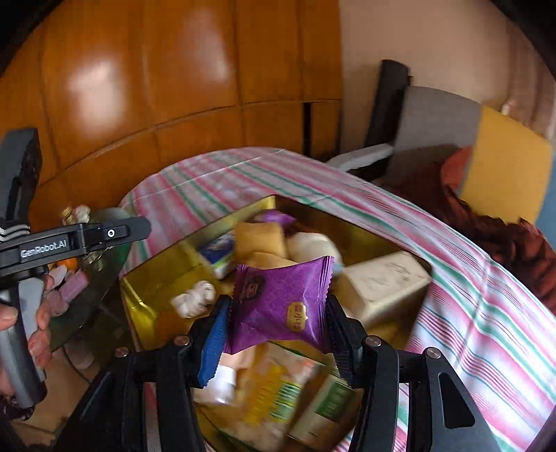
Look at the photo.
Distance (the white carton located at [382, 285], the gold box located at [146, 278]): 275 mm.
depth reading for the white carton located at [382, 285]: 184 mm.
the purple snack packet located at [281, 306] distance from lens: 94 mm.
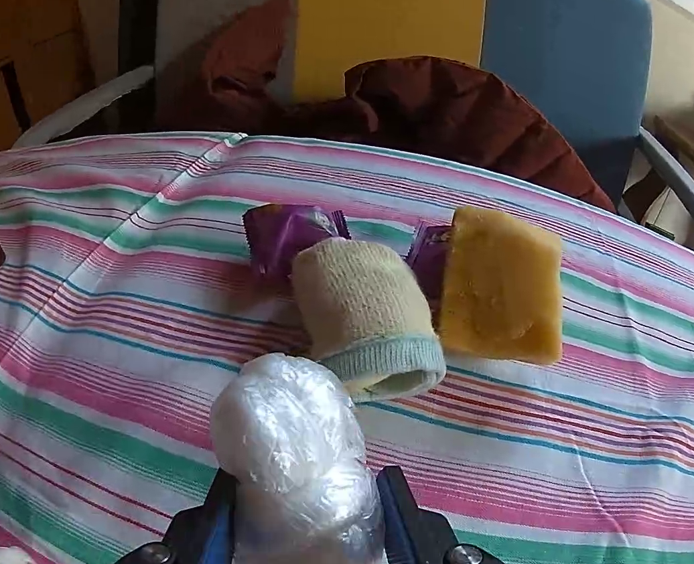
Distance (the yellow sponge located at [502, 295], the spot at [0, 480]): 240 mm.
depth reading for the yellow sponge located at [502, 295]: 168 mm.
the dark red jacket located at [445, 108] distance from lens: 475 mm.
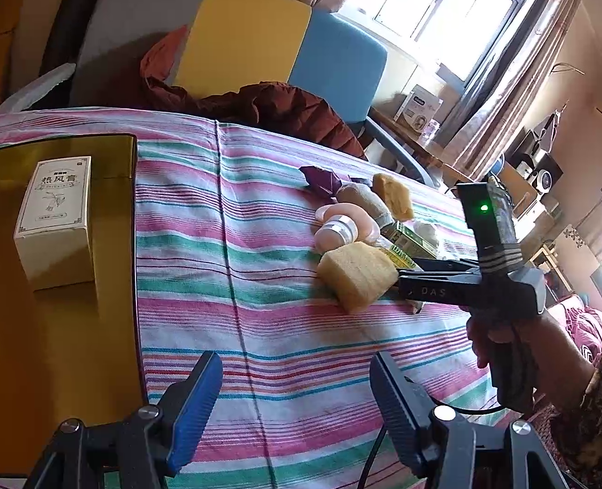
Distance (the spot at [287, 188], the spot at [377, 48]): 1005 mm.
depth reading for the spot at [287, 188]: 358 mm.
the spot at [337, 373] distance from lens: 192 mm.
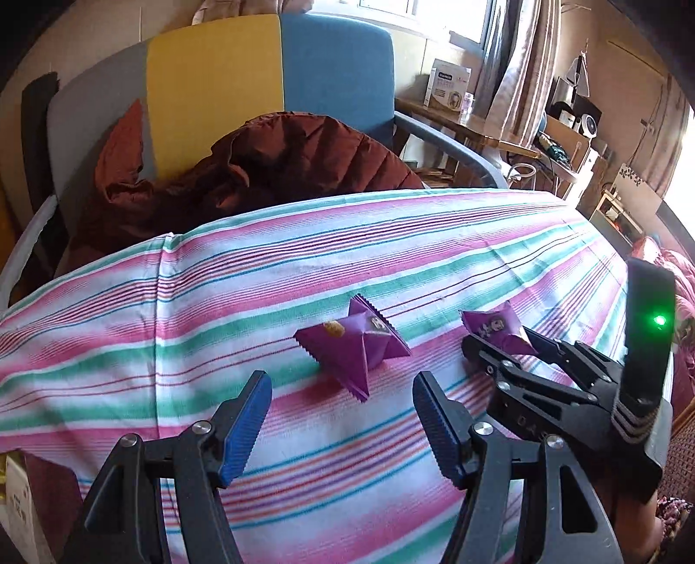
Distance (the dark red jacket located at [269, 161], the spot at [380, 458]): 424 mm.
depth reading for the spot at [314, 79]: 552 mm.
the dark red jacket located at [269, 161] distance from lens: 377 mm.
